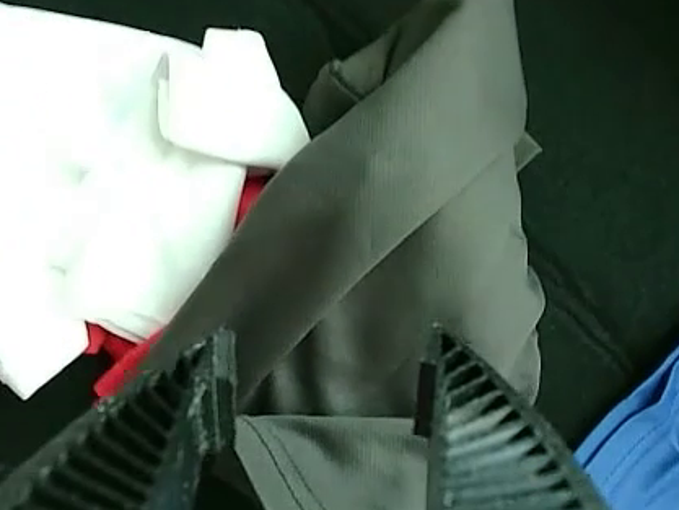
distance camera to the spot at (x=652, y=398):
325 mm
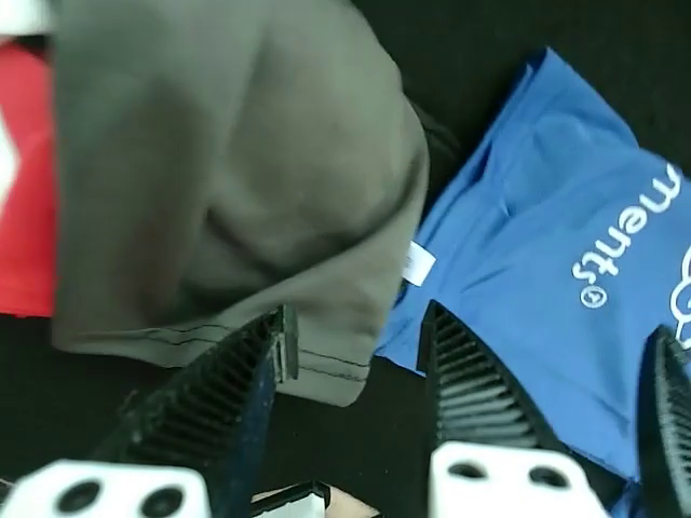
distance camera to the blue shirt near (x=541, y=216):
253 mm
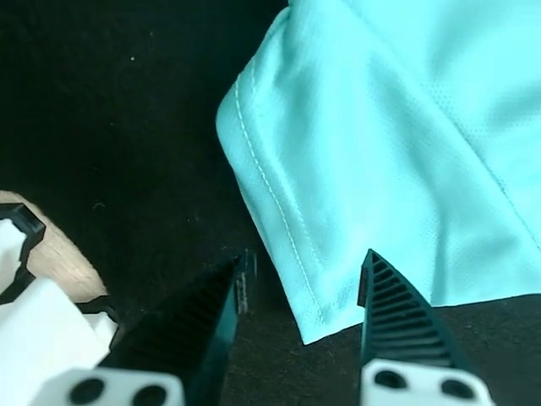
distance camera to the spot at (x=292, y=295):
156 mm
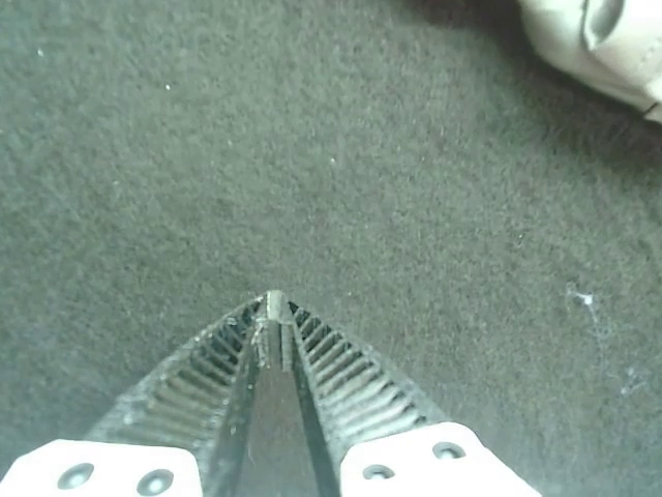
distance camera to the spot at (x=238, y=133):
183 mm
